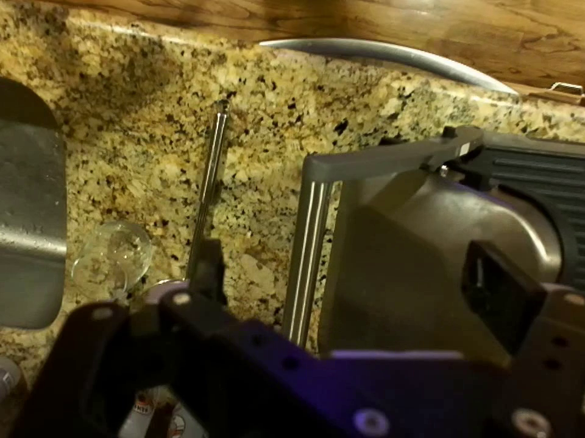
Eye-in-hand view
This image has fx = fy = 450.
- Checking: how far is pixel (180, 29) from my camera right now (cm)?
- 53.1 centimetres
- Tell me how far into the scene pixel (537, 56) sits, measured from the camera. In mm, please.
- 1422 millimetres
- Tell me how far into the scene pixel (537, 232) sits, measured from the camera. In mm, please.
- 313 millimetres
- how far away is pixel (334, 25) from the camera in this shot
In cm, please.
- 140.5 centimetres
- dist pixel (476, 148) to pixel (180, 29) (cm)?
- 36.5 centimetres
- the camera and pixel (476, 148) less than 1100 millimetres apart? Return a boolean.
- true
